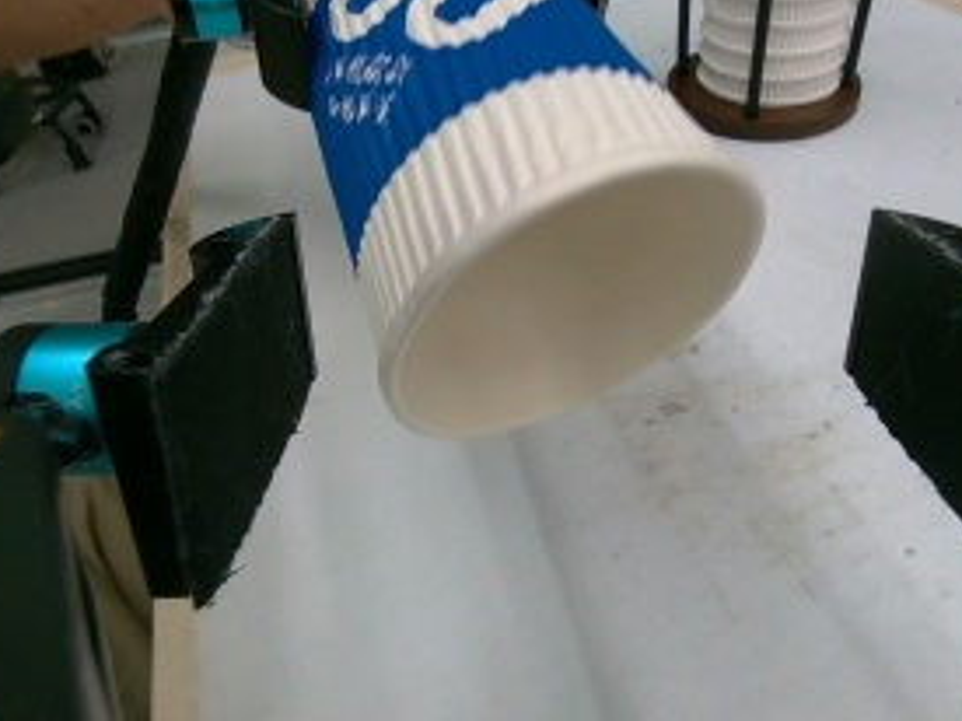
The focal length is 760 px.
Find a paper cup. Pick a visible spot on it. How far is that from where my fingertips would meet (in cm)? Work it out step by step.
Where the fingertips would meet: at (581, 344), depth ≈ 11.2 cm
Paper cup: at (550, 204), depth ≈ 9.9 cm
Forward = object depth - fingertip depth = 9.9 - 11.2 = -1.3 cm
Right of the fingertips ≈ -0.5 cm
Down from the fingertips ≈ -1.9 cm
Distance = √(forward² + right² + down²) = √((-1.3)² + (-0.5)² + (-1.9)²) = 2.4 cm
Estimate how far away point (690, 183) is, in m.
0.108
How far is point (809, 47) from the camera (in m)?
0.386
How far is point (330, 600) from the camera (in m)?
0.220
